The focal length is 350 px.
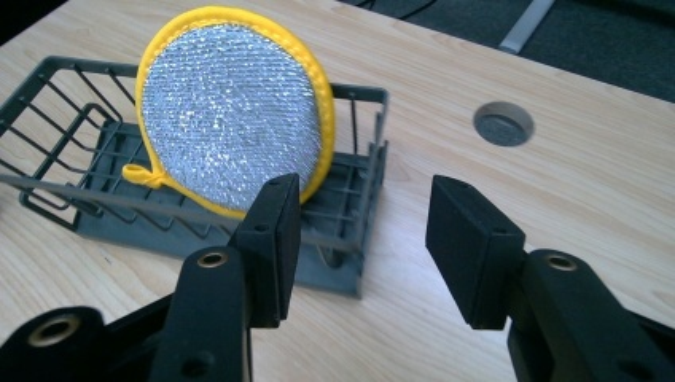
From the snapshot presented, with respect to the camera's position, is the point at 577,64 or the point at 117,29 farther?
the point at 577,64

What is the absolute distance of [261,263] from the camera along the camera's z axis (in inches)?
2.96

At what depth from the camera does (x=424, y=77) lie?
0.332 meters

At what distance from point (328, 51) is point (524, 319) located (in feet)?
1.112

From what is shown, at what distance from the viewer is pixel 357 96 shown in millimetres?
189

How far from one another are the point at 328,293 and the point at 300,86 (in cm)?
14.0

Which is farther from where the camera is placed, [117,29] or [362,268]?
[117,29]

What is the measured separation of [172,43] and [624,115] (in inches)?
13.71

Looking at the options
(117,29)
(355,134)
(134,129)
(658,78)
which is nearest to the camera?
(355,134)

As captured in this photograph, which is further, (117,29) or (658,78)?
(658,78)

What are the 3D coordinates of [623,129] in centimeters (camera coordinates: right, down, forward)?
(23.7, -5.1, 28.5)

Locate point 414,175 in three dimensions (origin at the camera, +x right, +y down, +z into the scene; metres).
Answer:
(0.063, -0.012, 0.279)

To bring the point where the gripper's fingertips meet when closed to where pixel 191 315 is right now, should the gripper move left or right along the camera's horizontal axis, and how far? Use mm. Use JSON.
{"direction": "left", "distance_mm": 32}

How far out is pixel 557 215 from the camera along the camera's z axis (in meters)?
0.253

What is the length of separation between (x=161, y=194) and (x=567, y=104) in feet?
1.136

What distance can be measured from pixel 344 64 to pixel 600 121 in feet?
0.767

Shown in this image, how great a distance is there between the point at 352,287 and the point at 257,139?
4.43 inches

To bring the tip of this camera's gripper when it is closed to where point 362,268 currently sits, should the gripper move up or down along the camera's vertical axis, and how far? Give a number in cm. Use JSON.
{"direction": "down", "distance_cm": 4.4}

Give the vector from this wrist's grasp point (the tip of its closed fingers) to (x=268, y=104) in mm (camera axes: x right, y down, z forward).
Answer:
(-44, -50, 62)

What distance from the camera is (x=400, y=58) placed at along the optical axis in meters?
0.347

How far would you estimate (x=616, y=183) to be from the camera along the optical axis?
0.261 metres

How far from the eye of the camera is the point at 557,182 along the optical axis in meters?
0.266

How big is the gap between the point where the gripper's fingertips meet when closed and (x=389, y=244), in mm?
146

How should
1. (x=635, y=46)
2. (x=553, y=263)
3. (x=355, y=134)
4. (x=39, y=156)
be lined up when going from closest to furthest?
(x=553, y=263) → (x=355, y=134) → (x=39, y=156) → (x=635, y=46)

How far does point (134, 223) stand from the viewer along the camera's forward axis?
258mm

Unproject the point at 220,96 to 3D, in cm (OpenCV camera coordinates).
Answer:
(-6.0, -4.9, 17.9)

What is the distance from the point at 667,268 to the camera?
0.751 ft
